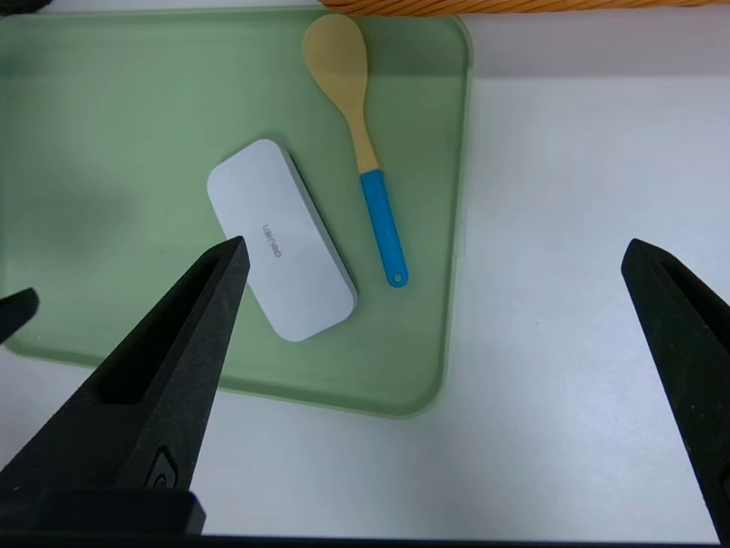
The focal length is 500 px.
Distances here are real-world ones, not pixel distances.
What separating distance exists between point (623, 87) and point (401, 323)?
20.3cm

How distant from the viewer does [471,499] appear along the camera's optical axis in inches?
13.28

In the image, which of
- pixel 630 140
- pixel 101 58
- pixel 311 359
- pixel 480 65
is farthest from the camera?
pixel 101 58

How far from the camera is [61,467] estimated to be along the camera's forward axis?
0.213 ft

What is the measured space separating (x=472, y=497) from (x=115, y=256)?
0.325 metres

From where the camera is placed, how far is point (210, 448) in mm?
391

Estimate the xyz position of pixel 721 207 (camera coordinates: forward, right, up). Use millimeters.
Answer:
(280, 212, 40)

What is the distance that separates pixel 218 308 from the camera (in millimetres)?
104

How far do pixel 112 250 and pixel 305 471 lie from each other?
0.748 feet

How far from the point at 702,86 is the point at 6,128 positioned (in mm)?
509

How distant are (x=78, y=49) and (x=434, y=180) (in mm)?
296

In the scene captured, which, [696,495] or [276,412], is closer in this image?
[696,495]

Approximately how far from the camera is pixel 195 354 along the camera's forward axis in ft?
0.298

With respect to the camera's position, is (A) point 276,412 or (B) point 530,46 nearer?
(B) point 530,46

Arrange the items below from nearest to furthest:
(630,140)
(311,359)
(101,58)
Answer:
(630,140)
(311,359)
(101,58)

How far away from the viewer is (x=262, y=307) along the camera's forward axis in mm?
334

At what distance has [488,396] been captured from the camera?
32.8 centimetres

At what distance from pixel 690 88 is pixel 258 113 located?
0.277 m

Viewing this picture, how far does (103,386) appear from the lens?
7.9 centimetres

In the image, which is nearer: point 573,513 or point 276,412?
point 573,513

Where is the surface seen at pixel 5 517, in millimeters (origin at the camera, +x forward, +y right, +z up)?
(60, -43, -29)

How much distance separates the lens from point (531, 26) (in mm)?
302

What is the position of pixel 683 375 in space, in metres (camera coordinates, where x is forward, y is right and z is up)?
(0.089, 0.060, -0.019)
